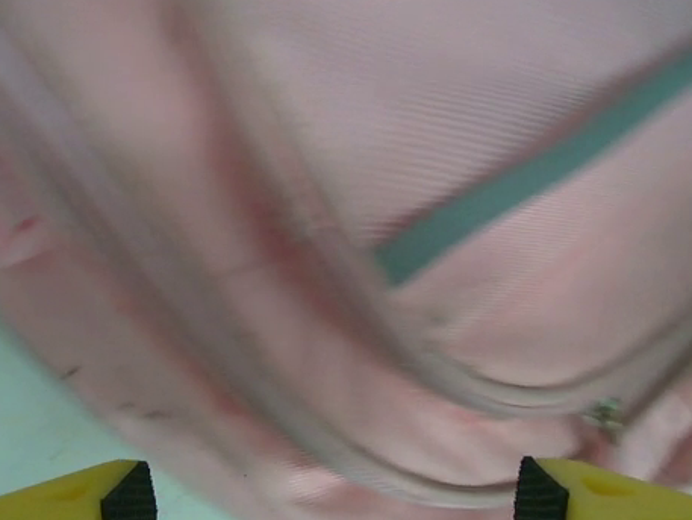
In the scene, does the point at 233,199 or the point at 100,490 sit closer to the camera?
the point at 100,490

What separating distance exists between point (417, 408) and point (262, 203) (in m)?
0.060

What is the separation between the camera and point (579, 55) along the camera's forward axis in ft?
0.547

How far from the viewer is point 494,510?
0.163m

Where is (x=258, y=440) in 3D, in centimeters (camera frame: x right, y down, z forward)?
(-2.1, 4.4, 14.3)

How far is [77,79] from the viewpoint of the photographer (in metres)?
0.126

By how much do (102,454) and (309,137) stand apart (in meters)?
0.147

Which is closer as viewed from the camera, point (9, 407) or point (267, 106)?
point (267, 106)

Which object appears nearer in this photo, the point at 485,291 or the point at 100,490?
the point at 100,490

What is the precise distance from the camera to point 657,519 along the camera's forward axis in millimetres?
71

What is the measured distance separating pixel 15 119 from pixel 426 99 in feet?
0.303

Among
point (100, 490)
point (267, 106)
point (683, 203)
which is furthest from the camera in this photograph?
point (683, 203)

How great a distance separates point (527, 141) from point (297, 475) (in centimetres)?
10.1

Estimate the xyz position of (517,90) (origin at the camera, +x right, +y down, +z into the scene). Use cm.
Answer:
(4.4, -4.4, 15.5)

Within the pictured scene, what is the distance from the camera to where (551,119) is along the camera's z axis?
0.158 m

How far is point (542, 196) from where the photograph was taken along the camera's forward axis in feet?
0.479

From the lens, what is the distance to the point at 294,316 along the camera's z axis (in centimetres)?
13.6

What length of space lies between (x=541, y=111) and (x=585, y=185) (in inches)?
0.89

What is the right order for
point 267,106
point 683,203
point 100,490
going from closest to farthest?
point 100,490 < point 267,106 < point 683,203

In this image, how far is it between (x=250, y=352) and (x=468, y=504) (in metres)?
0.070

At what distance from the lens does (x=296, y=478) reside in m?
0.145

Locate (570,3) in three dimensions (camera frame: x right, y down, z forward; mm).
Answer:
(63, -71, 168)

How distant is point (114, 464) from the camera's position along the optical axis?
8.6 centimetres
